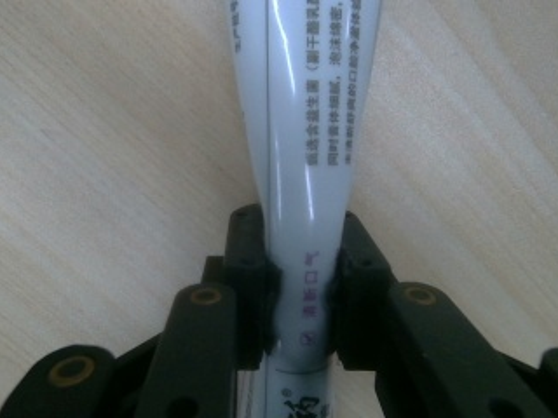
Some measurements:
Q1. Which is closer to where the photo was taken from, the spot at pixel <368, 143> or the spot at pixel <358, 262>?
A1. The spot at pixel <358, 262>.

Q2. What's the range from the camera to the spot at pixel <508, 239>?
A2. ~11.8 cm.

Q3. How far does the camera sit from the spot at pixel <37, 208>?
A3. ~11.0 cm.

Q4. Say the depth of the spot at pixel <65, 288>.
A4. ~11.7 cm.

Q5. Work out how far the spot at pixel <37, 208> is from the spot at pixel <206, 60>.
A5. ~6.7 cm.

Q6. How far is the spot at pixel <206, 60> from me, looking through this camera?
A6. ~10.1 cm.

